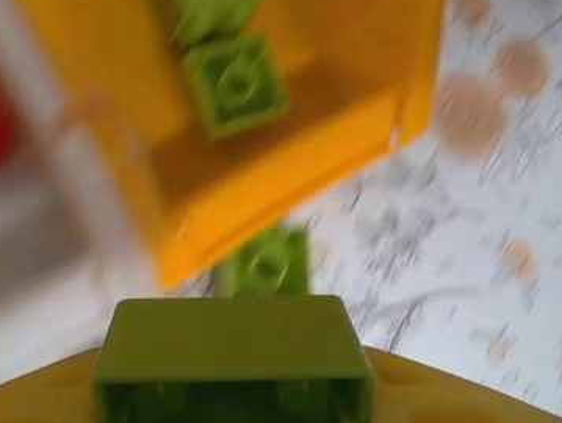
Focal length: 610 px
Of the orange bin @ column 371, row 44 and the green brick @ column 234, row 379, which lies nearer to the camera?
green brick
Out of the spot at pixel column 69, row 392 and the spot at pixel column 324, row 270, which is closer in?
spot at pixel column 69, row 392
I'd like the distance from the camera to the spot at pixel column 542, row 169. Use cm. Just the number.
29
Next, the distance between the green brick @ column 234, row 379 and the orange bin @ column 371, row 44. Use cm. Just the number.
17
What depth would a depth sensor at the camera report for the spot at pixel column 93, row 130, in cm? Just the number.
15
what is distance of the spot at pixel column 196, row 148 to the camera
Use cm. Just the number.
24
Find the depth of the spot at pixel column 248, row 52. Use cm. Just the number.
23
Distance of the spot at pixel column 196, row 148 relative to the spot at pixel column 248, row 52, in cm? Just the number.
4
